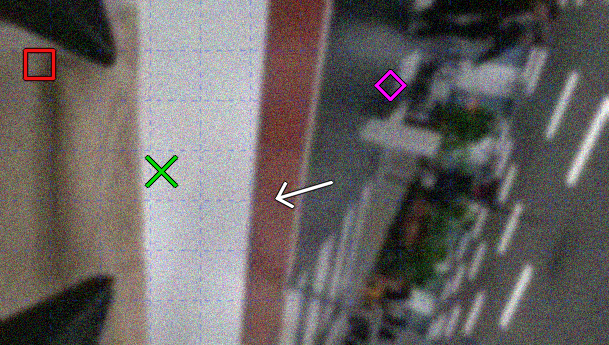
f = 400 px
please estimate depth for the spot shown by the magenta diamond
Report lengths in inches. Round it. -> 229 inches
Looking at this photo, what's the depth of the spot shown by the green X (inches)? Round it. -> 13 inches
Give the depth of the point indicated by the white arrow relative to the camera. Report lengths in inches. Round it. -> 116 inches
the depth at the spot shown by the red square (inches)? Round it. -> 8 inches
